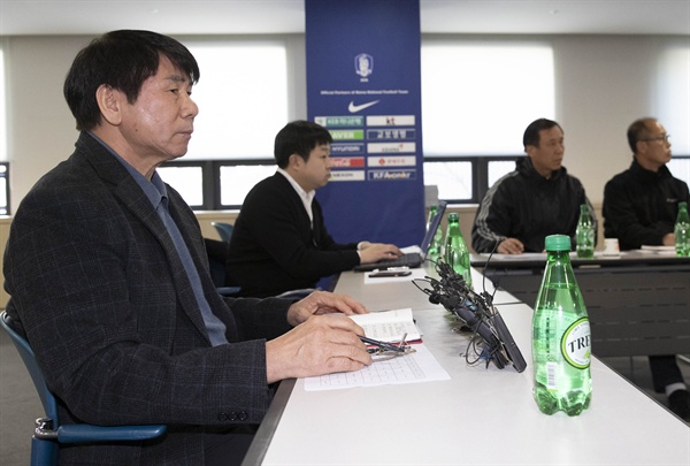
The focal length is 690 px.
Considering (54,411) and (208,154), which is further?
(208,154)

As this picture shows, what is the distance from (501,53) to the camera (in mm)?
7363

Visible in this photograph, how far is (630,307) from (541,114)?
13.8ft

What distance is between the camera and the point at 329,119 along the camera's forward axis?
5969mm

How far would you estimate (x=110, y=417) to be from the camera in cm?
119

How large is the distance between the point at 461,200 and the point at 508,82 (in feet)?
4.45

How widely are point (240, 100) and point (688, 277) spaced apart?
16.5 feet

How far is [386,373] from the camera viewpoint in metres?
1.33

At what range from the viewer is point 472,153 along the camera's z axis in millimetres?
7441

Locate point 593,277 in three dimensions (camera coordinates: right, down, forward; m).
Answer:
(1.28, 0.23, 3.56)

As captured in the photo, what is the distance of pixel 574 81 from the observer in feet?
24.2

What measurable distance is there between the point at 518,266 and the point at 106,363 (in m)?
2.68

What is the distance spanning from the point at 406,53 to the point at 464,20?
1.12 m

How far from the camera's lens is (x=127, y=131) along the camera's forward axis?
5.00 feet

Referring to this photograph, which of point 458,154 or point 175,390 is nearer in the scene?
point 175,390

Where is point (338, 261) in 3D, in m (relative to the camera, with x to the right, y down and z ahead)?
(-0.03, 0.14, 3.35)

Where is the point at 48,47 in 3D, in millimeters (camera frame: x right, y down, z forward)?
(-3048, -1906, 7145)

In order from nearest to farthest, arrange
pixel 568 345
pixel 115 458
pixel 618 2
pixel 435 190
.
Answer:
pixel 568 345 → pixel 115 458 → pixel 435 190 → pixel 618 2

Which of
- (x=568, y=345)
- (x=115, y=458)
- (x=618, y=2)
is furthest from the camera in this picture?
(x=618, y=2)

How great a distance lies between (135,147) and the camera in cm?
155

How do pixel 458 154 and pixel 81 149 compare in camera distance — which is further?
pixel 458 154

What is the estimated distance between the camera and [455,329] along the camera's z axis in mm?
1765

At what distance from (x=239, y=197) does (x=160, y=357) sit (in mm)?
6430
